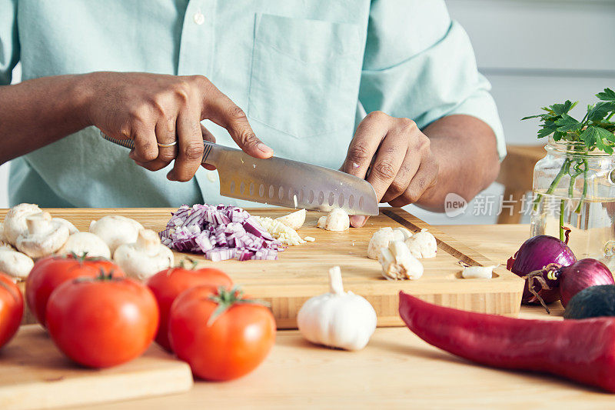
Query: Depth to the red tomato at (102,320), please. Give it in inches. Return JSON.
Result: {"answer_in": 26.3}
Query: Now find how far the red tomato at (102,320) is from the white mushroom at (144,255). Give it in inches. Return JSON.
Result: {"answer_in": 5.8}
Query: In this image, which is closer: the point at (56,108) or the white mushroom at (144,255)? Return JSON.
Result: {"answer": "white mushroom at (144,255)"}
